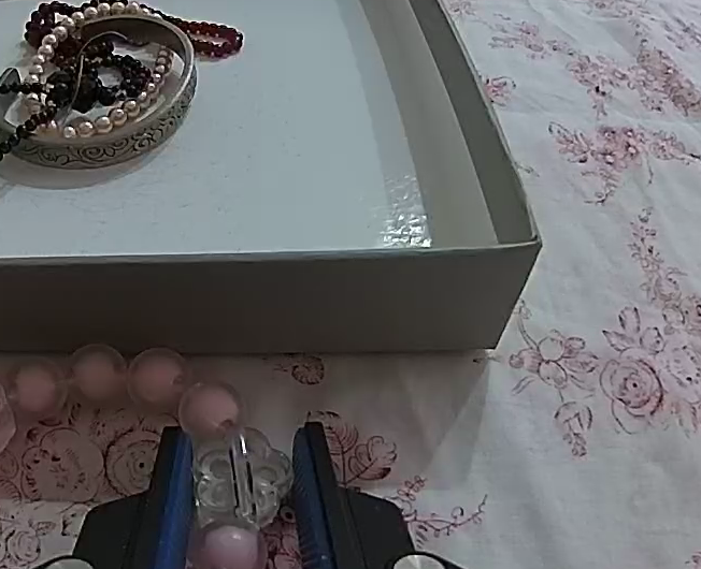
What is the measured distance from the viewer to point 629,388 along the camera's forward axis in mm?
148

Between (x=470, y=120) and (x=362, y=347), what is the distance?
0.212 feet

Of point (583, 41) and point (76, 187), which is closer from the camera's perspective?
point (76, 187)

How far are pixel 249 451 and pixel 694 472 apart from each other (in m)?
0.101

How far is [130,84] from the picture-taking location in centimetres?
19.2

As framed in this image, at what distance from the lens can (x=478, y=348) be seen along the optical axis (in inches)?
5.85

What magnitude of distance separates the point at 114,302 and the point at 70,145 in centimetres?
7.3

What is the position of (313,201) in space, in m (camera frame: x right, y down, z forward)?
(-0.010, -0.022, 0.174)

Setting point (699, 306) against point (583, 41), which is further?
point (583, 41)

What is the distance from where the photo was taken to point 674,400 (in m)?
0.147

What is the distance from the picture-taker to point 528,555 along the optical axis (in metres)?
0.120

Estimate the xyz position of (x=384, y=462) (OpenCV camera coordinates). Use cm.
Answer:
(0.7, 3.6, 13.1)

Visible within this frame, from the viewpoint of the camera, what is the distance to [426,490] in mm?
128

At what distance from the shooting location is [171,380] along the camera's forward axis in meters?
0.131

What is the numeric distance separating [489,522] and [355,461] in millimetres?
30

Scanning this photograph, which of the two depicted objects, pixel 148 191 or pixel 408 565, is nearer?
pixel 408 565

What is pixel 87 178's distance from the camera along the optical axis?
0.564ft
